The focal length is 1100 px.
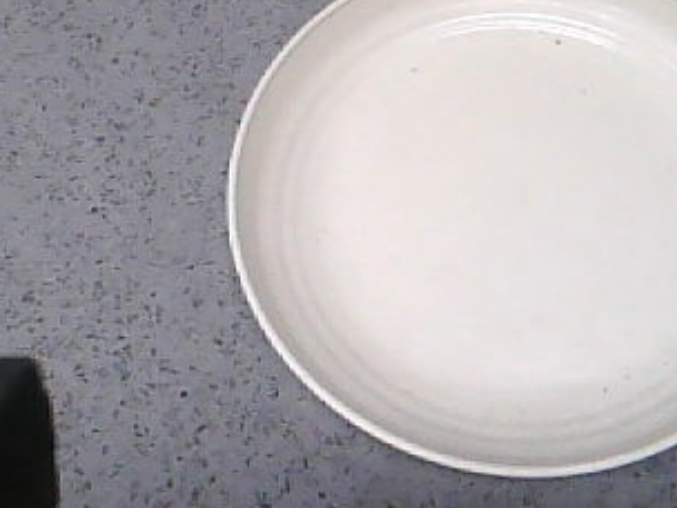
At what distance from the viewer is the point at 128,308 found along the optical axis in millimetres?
393

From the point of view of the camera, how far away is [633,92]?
0.399 metres

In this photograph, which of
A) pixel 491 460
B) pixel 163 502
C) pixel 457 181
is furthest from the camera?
pixel 457 181

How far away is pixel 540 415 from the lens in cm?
35.4

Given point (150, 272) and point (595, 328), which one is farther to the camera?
point (150, 272)

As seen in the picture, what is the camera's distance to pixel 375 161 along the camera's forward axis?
398mm

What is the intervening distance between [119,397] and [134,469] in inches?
0.97

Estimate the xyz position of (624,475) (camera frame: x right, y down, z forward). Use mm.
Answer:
(90, 69, 353)

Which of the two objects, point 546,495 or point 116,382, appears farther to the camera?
point 116,382

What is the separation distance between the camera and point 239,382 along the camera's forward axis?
378 millimetres

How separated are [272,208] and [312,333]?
4.8 centimetres

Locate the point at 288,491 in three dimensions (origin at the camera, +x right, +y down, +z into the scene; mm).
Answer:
(-16, 75, 362)

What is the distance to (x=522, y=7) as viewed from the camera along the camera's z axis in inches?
16.23

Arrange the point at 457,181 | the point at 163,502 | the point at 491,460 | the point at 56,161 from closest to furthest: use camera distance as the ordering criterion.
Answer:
the point at 491,460
the point at 163,502
the point at 457,181
the point at 56,161

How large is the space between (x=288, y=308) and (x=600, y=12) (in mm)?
163

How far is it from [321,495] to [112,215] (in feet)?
0.420

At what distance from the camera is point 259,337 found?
15.09 inches

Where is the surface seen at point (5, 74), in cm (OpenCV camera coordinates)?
(-13.1, -7.1, 43.9)

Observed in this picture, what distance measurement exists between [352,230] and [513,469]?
0.333ft

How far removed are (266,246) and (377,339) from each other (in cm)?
4.9

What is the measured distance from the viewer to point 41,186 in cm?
41.6

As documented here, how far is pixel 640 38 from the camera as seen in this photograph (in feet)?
1.317
